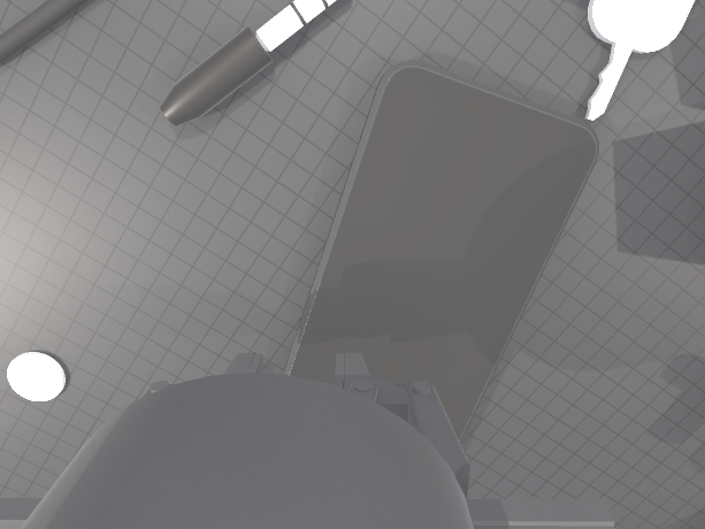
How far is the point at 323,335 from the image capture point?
158 millimetres

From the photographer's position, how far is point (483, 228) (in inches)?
5.85

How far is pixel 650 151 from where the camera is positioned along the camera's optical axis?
0.151 meters

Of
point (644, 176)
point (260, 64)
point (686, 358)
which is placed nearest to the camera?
point (260, 64)

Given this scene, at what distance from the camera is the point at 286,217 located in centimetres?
15.4

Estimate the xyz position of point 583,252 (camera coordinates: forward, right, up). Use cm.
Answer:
(16.1, 7.8, 0.4)

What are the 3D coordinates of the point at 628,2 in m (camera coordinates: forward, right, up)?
(0.135, 0.078, 0.074)

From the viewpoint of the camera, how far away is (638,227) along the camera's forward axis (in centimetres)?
15.9

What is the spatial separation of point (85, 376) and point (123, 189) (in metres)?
0.071

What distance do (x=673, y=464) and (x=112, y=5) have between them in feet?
0.835

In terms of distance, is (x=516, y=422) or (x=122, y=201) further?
(x=516, y=422)

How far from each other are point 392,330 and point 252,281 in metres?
0.050

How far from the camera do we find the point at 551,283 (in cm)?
16.4

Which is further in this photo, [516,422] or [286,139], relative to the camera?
[516,422]

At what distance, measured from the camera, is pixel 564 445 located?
186 millimetres

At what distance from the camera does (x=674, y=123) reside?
0.149 metres

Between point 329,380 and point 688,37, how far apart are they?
6.02 inches
